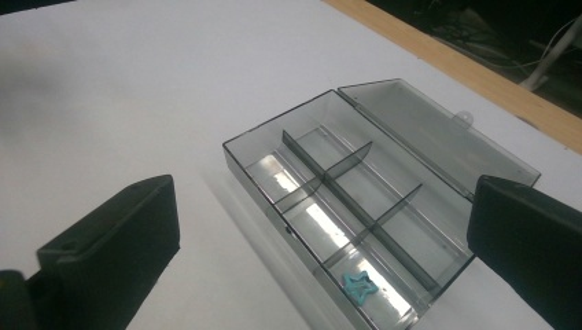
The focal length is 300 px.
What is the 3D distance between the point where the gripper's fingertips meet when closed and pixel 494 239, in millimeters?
58

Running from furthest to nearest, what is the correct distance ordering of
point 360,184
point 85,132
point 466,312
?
point 85,132 → point 360,184 → point 466,312

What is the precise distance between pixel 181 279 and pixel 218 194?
0.08m

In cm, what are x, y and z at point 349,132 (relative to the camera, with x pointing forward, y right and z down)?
(30.8, 6.0, -3.3)

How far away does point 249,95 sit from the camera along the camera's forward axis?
34.7cm

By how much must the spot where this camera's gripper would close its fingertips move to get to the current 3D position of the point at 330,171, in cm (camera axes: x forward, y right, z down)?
(14.7, 2.5, -0.1)

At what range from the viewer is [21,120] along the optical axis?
304 millimetres

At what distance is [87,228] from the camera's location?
0.06 m

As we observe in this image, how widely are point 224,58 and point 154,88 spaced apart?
0.319 feet

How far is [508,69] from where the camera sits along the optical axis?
57.62 inches

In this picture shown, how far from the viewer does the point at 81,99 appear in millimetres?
327

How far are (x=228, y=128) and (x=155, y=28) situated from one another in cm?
23.0

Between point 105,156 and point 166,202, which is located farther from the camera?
point 105,156

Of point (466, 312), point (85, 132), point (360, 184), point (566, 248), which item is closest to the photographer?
point (566, 248)

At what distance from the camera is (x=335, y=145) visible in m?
0.30

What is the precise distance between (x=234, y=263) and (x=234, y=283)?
0.051 ft

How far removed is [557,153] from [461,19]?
1.76 meters

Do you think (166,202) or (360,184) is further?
(360,184)

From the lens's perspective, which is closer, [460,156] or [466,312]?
[466,312]

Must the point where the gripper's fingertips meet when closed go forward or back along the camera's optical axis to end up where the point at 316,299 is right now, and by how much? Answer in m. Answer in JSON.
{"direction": "forward", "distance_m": 0.105}

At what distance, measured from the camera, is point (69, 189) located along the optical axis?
259mm

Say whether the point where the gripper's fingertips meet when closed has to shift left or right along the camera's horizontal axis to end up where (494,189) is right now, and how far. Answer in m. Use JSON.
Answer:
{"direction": "right", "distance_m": 0.044}

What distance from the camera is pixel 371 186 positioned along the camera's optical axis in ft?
0.91

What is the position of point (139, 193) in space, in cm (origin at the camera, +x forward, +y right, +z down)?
(7.5, -3.8, 0.7)

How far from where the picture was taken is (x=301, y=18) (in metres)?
0.46

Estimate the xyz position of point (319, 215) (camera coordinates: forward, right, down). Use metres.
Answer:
(0.256, 0.024, 0.043)

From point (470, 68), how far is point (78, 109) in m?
0.50
